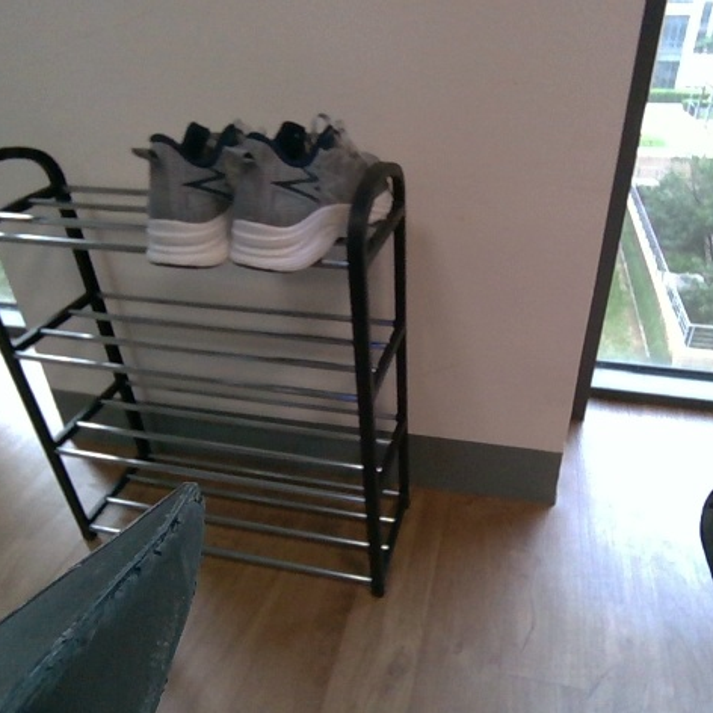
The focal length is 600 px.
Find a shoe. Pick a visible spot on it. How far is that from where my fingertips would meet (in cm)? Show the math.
Where the fingertips would meet: pixel (451, 505), depth ≈ 10.0 cm
Shoe: pixel (298, 177), depth ≈ 54.5 cm
Ahead = object depth − fingertip depth = 54.5 − 10.0 = 44.5 cm
Right of the fingertips ≈ -10.4 cm
Down from the fingertips ≈ -19.7 cm
Total distance = √(ahead² + right² + down²) = √(44.5² + (-10.4)² + (-19.7)²) = 49.8 cm
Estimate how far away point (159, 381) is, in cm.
99.6
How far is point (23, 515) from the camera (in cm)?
103.6
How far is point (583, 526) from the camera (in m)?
0.99
